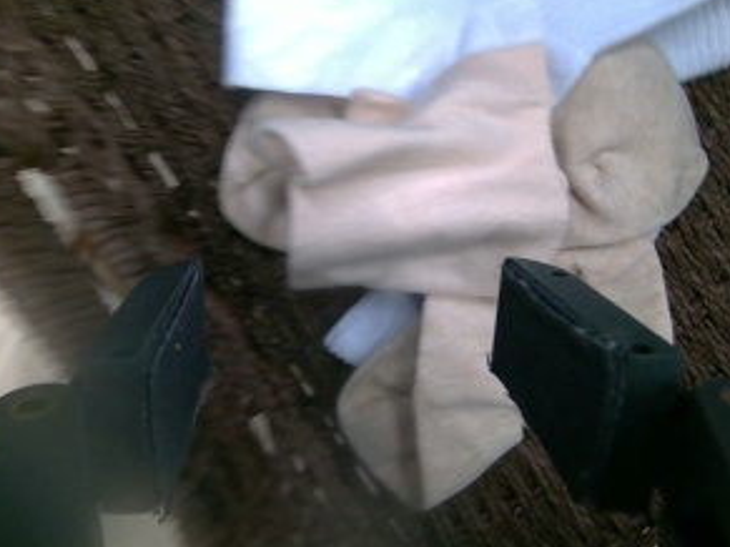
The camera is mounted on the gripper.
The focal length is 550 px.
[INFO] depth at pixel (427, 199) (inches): 6.3
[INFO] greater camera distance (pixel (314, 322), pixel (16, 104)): pixel (314, 322)
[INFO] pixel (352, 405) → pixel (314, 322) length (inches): 1.4
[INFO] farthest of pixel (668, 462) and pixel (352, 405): pixel (352, 405)
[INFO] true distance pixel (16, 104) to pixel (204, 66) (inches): 3.1
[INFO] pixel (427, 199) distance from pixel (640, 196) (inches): 2.8
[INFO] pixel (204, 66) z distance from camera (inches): 7.7
